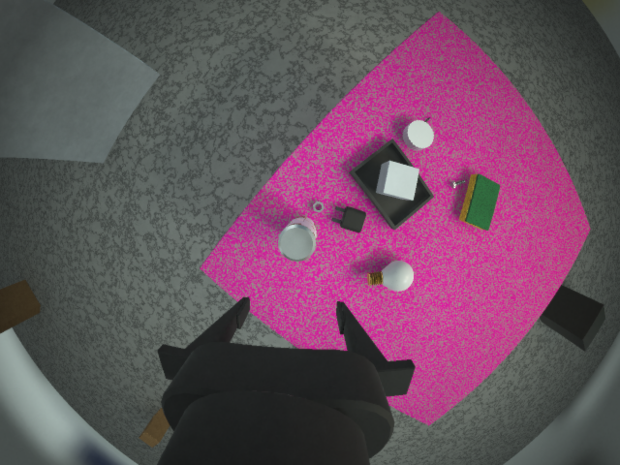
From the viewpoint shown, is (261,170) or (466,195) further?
(261,170)

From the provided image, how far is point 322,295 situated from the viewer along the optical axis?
497 mm

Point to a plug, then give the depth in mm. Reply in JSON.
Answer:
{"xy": [351, 219], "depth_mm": 449}

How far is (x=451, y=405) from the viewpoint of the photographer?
0.547 m

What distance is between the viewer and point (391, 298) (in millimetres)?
495

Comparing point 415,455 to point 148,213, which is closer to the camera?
point 148,213

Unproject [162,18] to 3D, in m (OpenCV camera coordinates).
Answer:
(-1.036, -1.498, 1.082)

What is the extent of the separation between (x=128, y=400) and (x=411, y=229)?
2.784 metres

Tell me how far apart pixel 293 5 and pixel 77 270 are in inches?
96.43

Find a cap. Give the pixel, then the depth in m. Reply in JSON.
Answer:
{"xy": [418, 135], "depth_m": 0.415}

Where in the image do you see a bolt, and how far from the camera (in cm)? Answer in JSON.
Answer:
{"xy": [454, 184], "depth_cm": 44.1}

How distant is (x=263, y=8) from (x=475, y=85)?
139.4 cm

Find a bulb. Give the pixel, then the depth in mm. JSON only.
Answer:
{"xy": [393, 276], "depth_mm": 433}

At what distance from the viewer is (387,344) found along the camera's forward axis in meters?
0.512

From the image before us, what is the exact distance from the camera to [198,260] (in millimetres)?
1327

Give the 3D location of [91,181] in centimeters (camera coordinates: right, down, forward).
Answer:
(-154.2, -35.9, 127.3)

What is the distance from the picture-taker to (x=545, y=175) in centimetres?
43.8

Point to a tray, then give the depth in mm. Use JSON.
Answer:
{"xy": [387, 203], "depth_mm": 462}

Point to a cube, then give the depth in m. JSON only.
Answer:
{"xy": [397, 180], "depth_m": 0.400}

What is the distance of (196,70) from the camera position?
1.156m

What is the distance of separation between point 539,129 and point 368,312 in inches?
25.60

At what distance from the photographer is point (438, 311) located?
0.498 meters

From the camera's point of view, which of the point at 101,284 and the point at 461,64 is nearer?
the point at 461,64
